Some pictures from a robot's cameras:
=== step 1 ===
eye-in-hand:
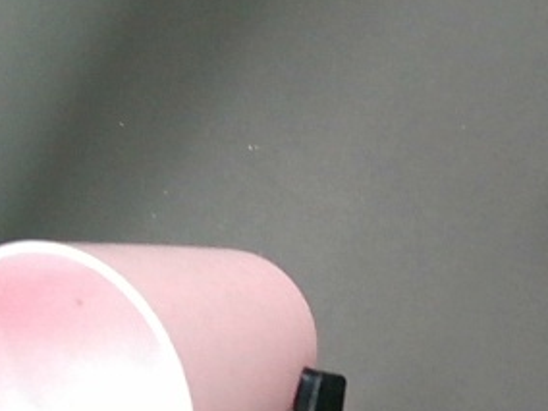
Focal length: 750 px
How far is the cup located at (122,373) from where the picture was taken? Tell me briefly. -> About 21.5 cm.
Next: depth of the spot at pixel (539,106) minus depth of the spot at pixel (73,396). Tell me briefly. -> By about 28.6 cm.
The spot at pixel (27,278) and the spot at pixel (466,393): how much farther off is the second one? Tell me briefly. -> Roughly 35.3 cm farther from the camera.
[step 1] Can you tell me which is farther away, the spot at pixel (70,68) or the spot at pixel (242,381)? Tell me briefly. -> The spot at pixel (70,68), it's more distant.
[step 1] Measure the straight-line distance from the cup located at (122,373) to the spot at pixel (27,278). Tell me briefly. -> Approximately 3.9 cm.
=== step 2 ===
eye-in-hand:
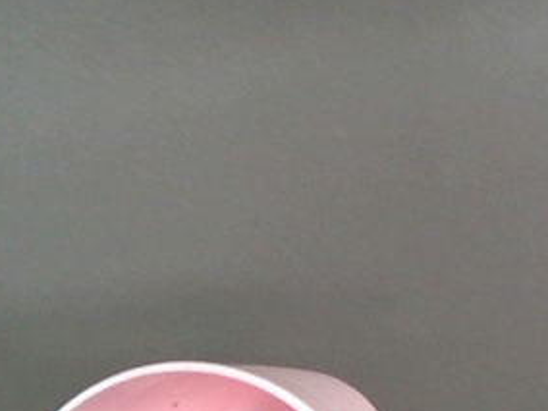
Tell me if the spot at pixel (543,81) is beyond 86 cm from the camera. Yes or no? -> No
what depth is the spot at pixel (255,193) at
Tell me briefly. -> That's 54.4 cm.
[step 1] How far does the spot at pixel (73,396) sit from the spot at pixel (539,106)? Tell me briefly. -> Best guess: 39.0 cm.
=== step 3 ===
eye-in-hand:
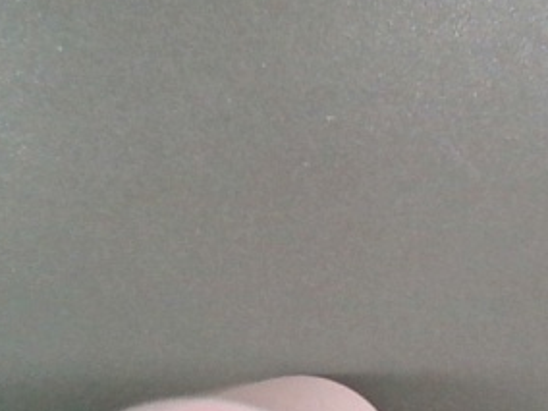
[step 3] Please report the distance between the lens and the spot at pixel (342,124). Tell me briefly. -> The spot at pixel (342,124) sits about 21.4 cm away.
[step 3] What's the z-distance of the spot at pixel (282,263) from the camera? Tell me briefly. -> Somewhere near 21.5 cm.
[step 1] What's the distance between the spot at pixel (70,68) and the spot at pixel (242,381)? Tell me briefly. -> 48.4 cm
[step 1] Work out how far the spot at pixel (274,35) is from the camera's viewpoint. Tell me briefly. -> Estimated at 55.9 cm.
